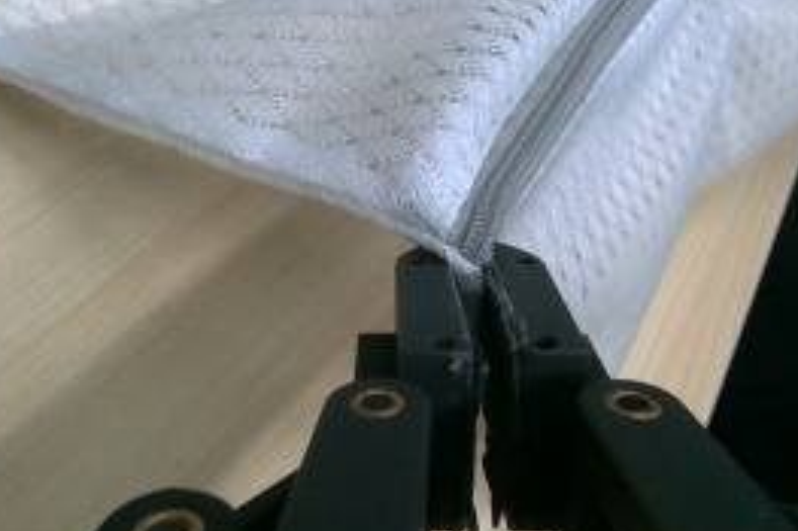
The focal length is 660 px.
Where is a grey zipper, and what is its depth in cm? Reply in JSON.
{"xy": [584, 77], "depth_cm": 16.7}
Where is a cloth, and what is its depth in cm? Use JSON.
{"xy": [468, 265], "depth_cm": 10.9}
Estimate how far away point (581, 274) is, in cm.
16.3
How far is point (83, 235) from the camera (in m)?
0.14
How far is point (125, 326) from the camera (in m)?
0.13
